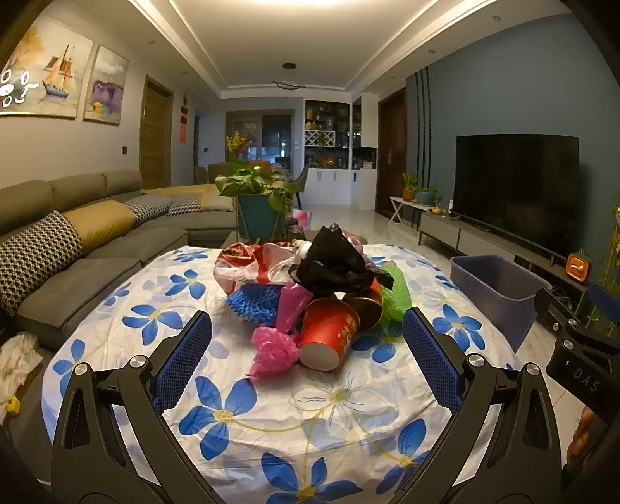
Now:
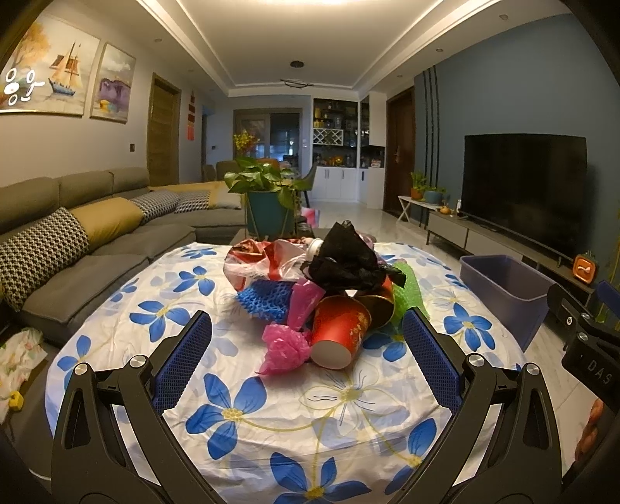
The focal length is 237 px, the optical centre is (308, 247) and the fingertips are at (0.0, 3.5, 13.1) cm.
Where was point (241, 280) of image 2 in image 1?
[231, 284]
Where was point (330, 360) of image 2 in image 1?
[319, 362]
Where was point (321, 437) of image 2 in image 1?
[310, 438]
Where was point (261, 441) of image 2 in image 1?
[252, 442]
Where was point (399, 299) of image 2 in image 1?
[388, 301]
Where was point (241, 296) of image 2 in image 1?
[231, 300]
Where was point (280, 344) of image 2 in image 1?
[269, 346]
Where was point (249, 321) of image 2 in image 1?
[239, 324]
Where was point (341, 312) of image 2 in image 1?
[330, 315]
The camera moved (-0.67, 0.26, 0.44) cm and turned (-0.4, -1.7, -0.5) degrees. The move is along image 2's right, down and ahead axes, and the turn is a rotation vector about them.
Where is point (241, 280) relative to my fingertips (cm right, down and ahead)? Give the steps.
Match in image 1: (231, 284)
Lens distortion: small
Without the rotation = (231, 284) rotated by (0.4, 1.7, 0.5) degrees = (238, 281)
Shift in x = 238 − 241 = -3 px, too small to triangulate
Depth by eye ≈ 35.3 cm
Right of the camera ≈ -10.3 cm
Down from the camera ≈ 5.1 cm
Offset = (right, down, depth) − fingertips = (-10.3, 5.1, 35.3) − (0.0, 3.5, 13.1) = (-10.3, 1.6, 22.2) cm
Is that point where the fingertips would close? no
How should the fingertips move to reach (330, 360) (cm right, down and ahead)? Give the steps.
Match in image 1: (319, 362)
Lens distortion: small
Without the rotation = (319, 362) rotated by (0.4, 1.7, 0.5) degrees = (325, 360)
Shift in x = 325 − 330 = -5 px, too small to triangulate
Depth by eye ≈ 25.9 cm
Right of the camera ≈ 2.6 cm
Down from the camera ≈ 13.5 cm
Offset = (right, down, depth) − fingertips = (2.6, 13.5, 25.9) − (0.0, 3.5, 13.1) = (2.6, 10.0, 12.8) cm
Is that point where the fingertips would close? no
